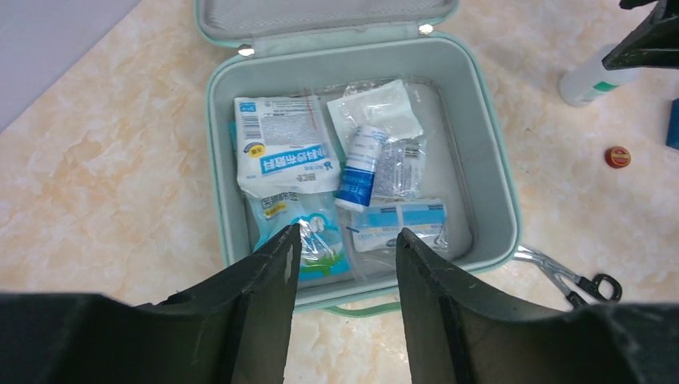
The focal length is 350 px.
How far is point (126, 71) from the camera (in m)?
0.383
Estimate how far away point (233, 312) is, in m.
0.065
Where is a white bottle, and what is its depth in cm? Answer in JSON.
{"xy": [590, 80], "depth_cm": 37.7}
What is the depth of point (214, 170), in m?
0.288
